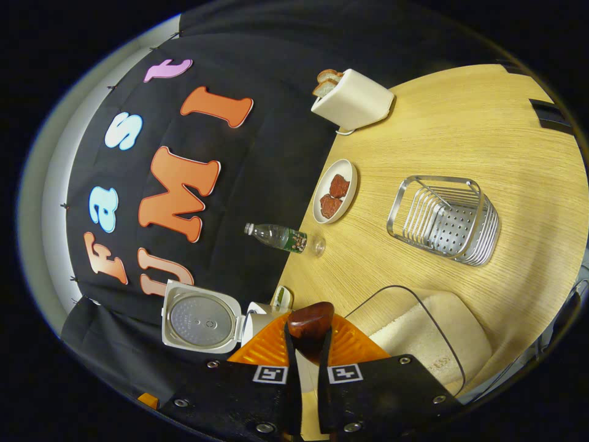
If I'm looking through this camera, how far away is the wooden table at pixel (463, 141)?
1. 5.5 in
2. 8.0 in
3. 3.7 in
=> 2
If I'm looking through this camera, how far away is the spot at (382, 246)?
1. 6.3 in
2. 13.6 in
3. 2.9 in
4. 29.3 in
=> 2
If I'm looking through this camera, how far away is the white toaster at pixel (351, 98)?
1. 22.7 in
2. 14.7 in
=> 2
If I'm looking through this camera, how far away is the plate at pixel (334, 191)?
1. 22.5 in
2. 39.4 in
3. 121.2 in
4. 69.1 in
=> 1
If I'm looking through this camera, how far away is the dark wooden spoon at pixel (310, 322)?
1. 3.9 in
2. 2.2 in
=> 1
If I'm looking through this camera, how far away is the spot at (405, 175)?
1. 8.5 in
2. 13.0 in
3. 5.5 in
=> 2
